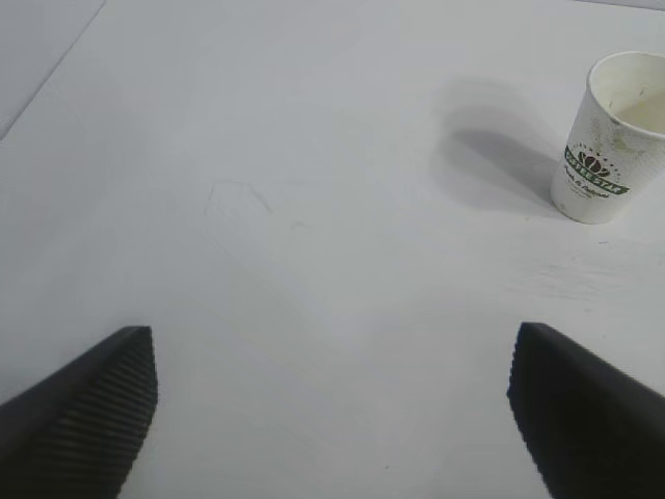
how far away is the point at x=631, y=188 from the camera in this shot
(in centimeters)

40.5 centimeters.

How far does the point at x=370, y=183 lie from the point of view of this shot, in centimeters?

Around 47.7 centimeters.

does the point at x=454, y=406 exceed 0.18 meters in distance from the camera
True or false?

true

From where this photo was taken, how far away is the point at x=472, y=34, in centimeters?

Around 59.9 centimeters.

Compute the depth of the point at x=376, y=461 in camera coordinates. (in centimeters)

It's 34.6 centimeters away.

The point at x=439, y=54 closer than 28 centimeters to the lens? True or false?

false

